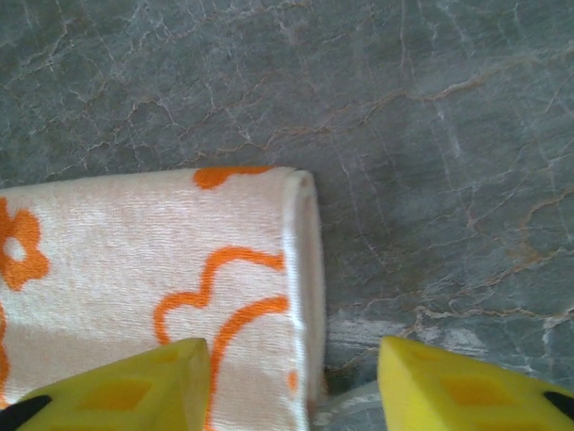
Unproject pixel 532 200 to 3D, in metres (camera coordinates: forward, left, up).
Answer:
(0.138, -0.094, 0.006)

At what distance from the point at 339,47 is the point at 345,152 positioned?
0.044 meters

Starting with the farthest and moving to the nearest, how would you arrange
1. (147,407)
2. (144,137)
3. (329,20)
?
(144,137) → (329,20) → (147,407)

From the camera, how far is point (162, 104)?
0.593 ft

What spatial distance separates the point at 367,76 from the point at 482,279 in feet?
0.312

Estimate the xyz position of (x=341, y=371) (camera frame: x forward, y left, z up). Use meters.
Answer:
(0.168, -0.025, -0.072)

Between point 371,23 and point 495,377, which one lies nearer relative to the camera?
point 495,377

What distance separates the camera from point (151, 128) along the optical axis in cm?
18.4

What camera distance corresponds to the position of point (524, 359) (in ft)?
0.475

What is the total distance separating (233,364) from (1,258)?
0.467 ft

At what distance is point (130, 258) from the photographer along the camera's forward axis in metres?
0.174

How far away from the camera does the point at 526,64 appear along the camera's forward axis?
13.4cm

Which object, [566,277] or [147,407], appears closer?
[147,407]

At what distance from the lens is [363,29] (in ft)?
0.491

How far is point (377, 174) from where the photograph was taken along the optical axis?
15.4cm

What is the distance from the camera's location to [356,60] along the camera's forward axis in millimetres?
152

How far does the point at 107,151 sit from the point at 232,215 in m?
0.088

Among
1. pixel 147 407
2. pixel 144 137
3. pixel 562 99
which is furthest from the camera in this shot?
pixel 144 137

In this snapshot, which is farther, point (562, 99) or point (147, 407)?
point (562, 99)

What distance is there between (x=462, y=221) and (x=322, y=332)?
7.6 centimetres

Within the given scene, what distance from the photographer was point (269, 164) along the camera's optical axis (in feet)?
0.551

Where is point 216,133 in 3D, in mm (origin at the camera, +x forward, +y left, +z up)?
(174, 33, 39)
